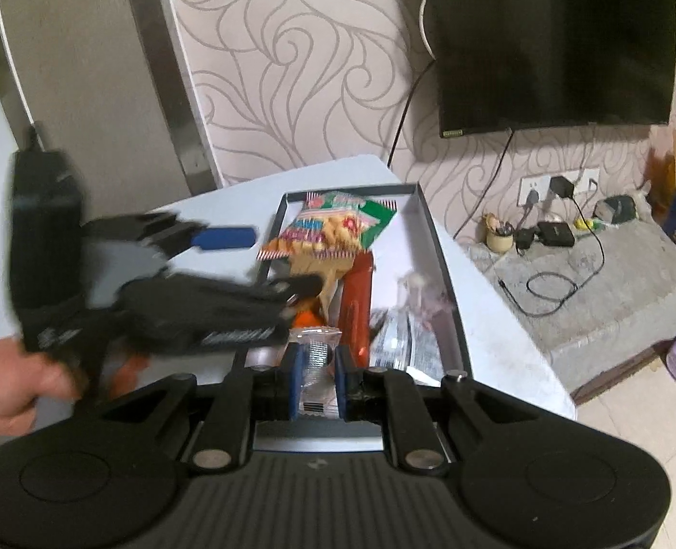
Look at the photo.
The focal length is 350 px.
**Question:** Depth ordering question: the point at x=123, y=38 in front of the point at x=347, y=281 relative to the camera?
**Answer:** No

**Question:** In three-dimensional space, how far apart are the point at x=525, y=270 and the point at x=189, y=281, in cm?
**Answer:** Taking depth into account, the point at x=525, y=270 and the point at x=189, y=281 are 88.2 centimeters apart.

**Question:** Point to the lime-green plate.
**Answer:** I don't see a lime-green plate.

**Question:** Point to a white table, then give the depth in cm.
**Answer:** x=488, y=304, 32.4 centimeters

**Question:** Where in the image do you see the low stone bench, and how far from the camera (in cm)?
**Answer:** x=608, y=275, 78.0 centimeters

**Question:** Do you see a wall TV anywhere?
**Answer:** Yes

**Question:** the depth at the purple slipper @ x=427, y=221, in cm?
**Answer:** I don't see a purple slipper.

